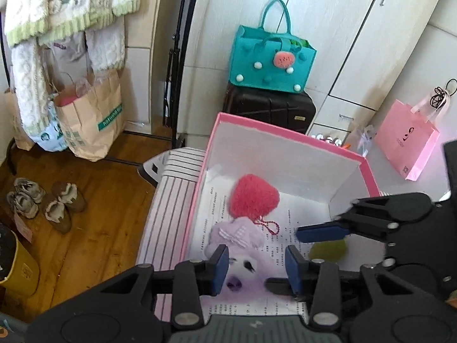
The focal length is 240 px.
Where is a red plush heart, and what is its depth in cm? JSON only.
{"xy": [253, 200], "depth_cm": 29.4}
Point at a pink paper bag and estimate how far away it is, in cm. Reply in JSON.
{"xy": [405, 143], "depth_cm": 87.6}
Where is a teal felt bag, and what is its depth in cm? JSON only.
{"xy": [272, 60], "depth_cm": 73.3}
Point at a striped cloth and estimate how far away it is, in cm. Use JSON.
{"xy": [171, 209], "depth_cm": 29.0}
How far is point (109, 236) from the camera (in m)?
0.85
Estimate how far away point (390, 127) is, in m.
0.96
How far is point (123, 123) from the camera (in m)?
0.98
